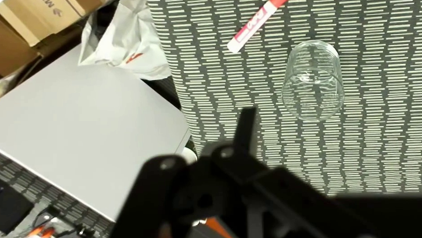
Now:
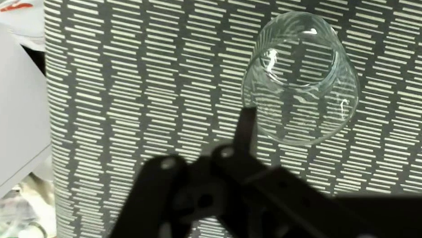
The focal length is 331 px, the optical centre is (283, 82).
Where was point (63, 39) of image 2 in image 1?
[186, 89]
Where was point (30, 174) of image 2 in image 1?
hidden
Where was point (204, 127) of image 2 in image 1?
[273, 117]
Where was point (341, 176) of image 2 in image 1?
[366, 126]
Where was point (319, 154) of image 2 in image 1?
[347, 116]
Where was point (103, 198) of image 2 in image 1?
hidden
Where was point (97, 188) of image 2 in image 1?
hidden
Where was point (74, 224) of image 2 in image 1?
hidden
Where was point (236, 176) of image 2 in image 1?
on the gripper
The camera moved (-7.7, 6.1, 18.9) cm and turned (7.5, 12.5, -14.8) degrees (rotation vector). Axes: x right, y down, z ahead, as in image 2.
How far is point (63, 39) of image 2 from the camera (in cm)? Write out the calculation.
Match in image 1: (186, 89)
Lens distortion: small
Corrected for the turn = (186, 89) rotated by (-7.5, -12.5, 14.8) degrees = (96, 97)
Parallax in y = 97 − 39 = 58 px
Pixels from centre = 97 − 82 = 15 px
Depth = (focal length × move down − pixels from centre × move ahead) / parallax = (331 × 6.1 − 15 × 18.9) / 58 = (2019.1 − 283.5) / 58 = 1735.6 / 58 = 29.9 cm
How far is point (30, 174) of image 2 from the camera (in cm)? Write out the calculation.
Match in image 1: hidden, so can't triangulate
Estimated depth ≈ 89.0 cm
